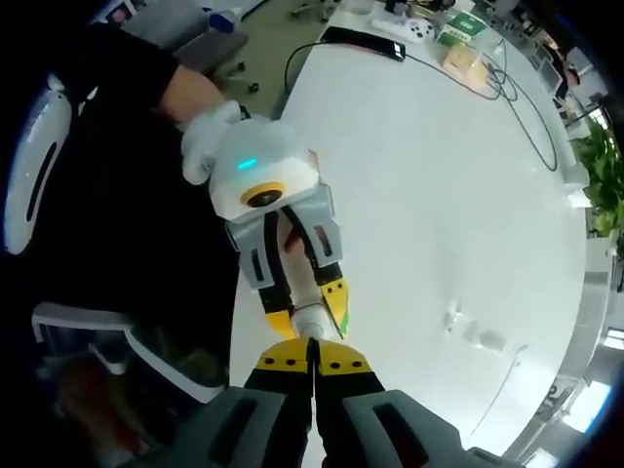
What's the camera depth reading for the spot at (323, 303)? 16.4 centimeters.
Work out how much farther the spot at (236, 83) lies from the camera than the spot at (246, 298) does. 80.4 centimeters.
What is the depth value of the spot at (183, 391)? 26.3 centimeters.
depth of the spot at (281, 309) 16.0 centimeters.
